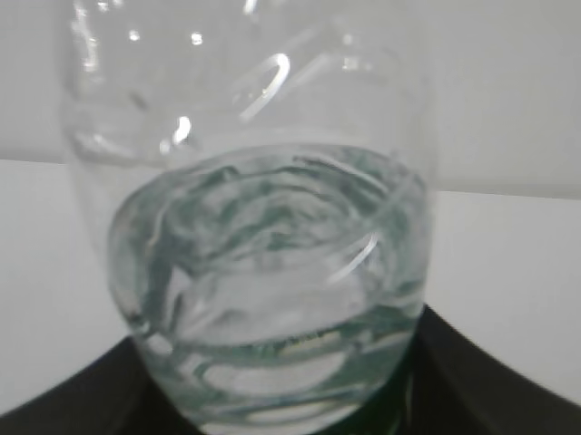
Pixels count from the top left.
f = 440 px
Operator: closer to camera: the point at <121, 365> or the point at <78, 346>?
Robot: The point at <121, 365>.
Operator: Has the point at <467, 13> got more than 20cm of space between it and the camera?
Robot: Yes.
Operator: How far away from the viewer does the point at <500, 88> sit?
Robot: 37.9cm.
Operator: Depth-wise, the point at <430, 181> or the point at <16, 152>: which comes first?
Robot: The point at <430, 181>.
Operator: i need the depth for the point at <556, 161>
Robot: 40.5cm.
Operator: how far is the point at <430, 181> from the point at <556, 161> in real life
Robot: 10.9cm.
